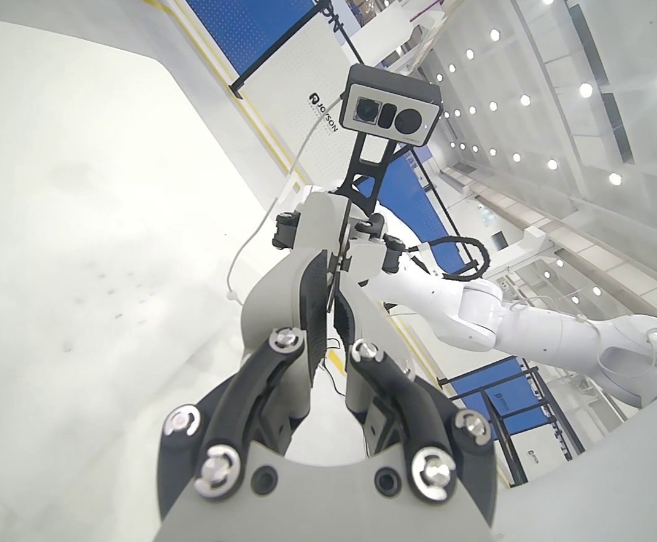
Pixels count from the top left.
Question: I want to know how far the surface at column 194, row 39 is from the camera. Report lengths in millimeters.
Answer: ~2592 millimeters

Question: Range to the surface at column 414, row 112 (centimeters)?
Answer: ~19.9 centimeters

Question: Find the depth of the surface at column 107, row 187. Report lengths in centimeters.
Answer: ~32.3 centimeters

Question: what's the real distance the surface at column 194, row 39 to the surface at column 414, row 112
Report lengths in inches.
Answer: ~132.3 inches

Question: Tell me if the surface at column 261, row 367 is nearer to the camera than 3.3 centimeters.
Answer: no

